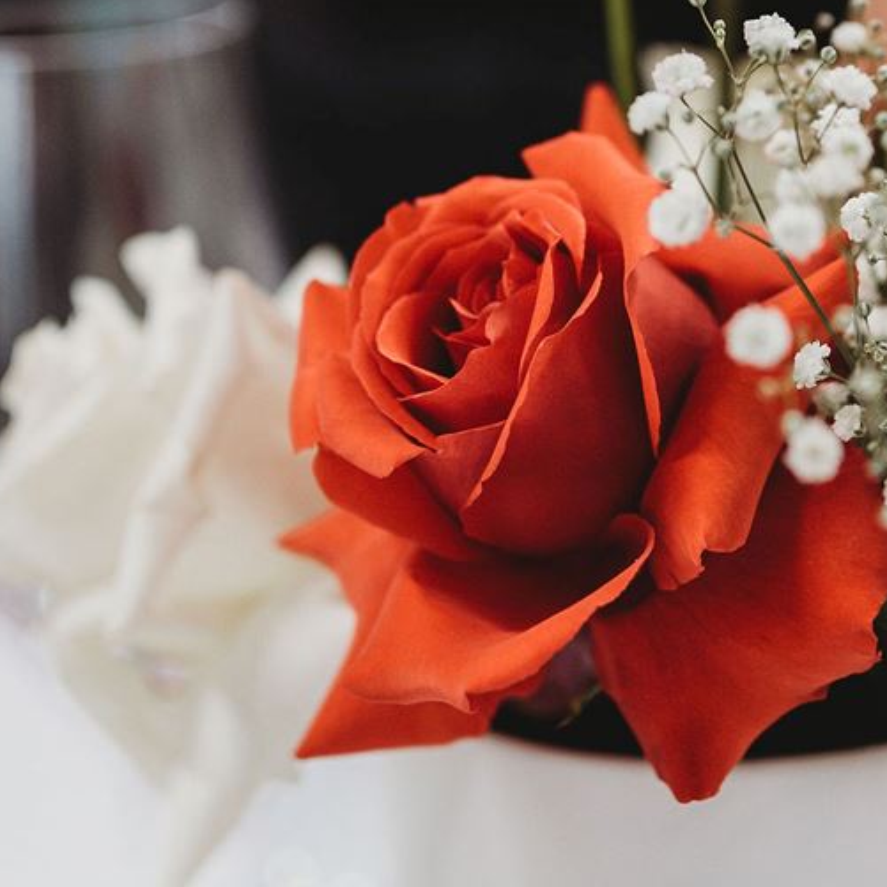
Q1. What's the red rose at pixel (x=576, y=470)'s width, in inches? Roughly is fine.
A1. 4 in

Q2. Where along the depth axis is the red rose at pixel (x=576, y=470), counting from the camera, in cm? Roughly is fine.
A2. 43 cm

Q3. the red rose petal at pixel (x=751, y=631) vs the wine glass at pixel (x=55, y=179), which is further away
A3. the wine glass

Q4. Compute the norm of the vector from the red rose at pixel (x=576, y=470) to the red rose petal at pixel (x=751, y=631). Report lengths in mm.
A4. 35 mm

